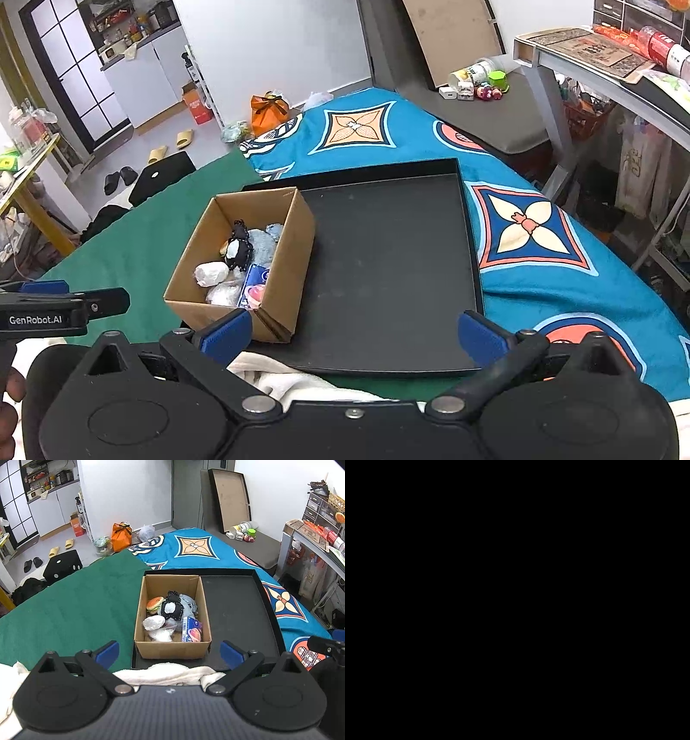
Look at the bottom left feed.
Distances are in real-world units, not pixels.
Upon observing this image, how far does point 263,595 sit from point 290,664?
48.6 centimetres

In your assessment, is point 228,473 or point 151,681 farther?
point 228,473

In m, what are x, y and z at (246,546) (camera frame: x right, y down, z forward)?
(0.423, -0.318, 0.777)

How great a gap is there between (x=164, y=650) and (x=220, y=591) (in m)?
0.295

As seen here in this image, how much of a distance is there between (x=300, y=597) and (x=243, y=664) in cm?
101.2

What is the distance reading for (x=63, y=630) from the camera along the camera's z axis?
1.436ft

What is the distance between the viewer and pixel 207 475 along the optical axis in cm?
67.3

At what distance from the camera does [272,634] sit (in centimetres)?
41.3

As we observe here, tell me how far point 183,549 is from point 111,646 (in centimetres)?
63.7

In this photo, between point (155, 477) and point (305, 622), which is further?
point (155, 477)

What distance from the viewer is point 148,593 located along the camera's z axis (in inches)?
18.63

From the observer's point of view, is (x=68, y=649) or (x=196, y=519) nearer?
(x=68, y=649)

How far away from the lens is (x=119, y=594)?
1.725 feet

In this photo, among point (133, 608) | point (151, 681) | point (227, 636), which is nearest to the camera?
point (151, 681)

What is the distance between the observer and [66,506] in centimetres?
175.5

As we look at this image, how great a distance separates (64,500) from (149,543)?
7.207 feet

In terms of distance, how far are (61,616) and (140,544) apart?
476mm

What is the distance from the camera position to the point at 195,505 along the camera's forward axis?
1357 millimetres

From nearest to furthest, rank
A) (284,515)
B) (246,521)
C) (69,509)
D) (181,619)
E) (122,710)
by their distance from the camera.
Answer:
(122,710) → (181,619) → (284,515) → (246,521) → (69,509)

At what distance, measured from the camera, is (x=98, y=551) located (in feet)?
4.540

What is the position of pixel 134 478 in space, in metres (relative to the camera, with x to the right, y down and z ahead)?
(-0.346, -1.231, 1.190)

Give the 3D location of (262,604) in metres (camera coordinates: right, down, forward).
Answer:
(0.313, 0.003, 0.480)

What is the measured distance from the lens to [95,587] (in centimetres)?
55.2
